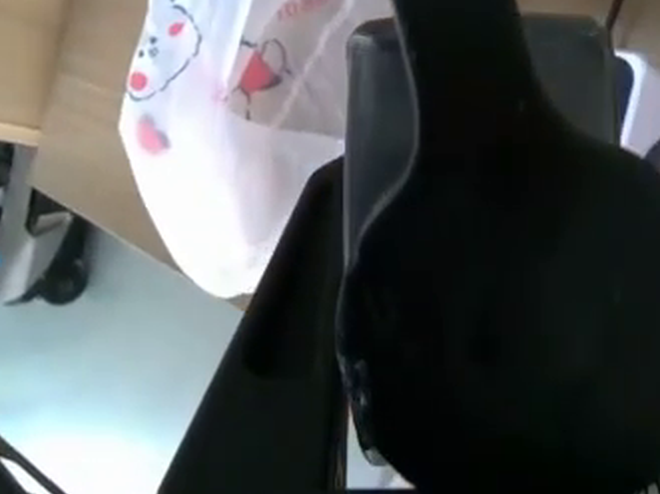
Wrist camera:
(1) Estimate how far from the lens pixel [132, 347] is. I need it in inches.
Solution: 71.8 inches
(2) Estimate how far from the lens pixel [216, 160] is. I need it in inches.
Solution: 18.9 inches
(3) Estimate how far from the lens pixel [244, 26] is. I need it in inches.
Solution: 17.2 inches
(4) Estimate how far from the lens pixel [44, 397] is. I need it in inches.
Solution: 82.3 inches
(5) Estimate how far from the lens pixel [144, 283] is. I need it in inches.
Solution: 71.2 inches
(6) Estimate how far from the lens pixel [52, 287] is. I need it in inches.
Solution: 74.0 inches
